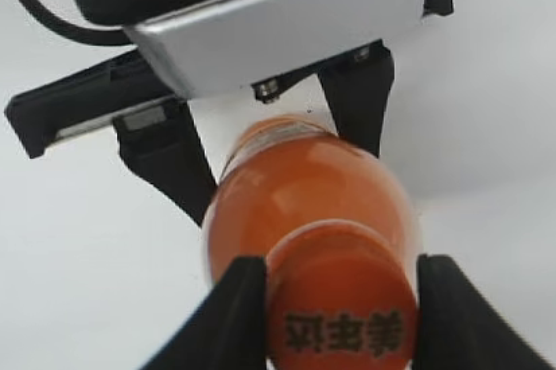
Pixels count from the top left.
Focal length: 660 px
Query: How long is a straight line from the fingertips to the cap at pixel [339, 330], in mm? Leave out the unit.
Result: 4
